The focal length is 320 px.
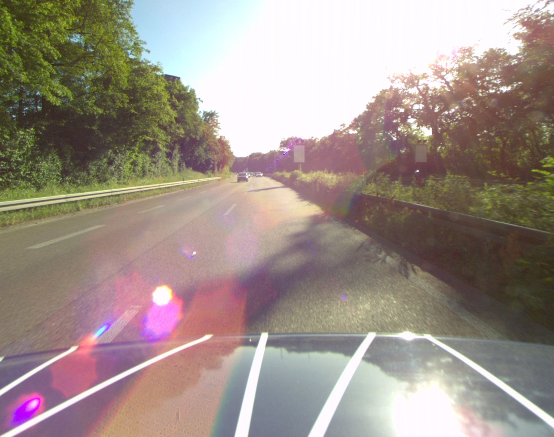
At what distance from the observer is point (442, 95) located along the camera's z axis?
3342 cm

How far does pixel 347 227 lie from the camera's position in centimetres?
944

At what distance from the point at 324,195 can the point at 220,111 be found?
5225cm

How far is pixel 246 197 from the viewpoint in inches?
807

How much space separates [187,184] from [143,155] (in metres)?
5.43

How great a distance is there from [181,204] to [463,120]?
27.1 metres

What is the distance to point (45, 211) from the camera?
11804 mm

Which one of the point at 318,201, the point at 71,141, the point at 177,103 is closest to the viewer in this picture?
the point at 318,201

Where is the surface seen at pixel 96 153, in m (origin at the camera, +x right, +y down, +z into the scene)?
(-13.80, -4.92, 23.10)

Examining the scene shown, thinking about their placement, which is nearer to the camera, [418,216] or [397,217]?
[418,216]

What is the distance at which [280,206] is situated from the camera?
15.1 metres

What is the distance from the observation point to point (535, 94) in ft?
65.7

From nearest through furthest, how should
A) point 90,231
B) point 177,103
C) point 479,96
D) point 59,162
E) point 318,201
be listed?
point 90,231 < point 318,201 < point 59,162 < point 479,96 < point 177,103

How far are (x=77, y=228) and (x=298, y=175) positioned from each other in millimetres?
24319

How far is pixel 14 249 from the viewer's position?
749 centimetres

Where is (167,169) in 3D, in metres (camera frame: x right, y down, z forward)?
(-13.81, -6.14, 38.71)

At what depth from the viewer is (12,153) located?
14.5m

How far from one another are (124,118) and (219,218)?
18372 mm

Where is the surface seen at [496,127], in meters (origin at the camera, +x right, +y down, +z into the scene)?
(16.74, -7.03, 24.26)

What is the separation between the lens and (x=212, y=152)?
64463 mm

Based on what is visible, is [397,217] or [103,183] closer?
[397,217]

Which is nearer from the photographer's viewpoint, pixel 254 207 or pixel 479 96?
pixel 254 207

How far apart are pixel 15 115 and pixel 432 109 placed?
37.1m
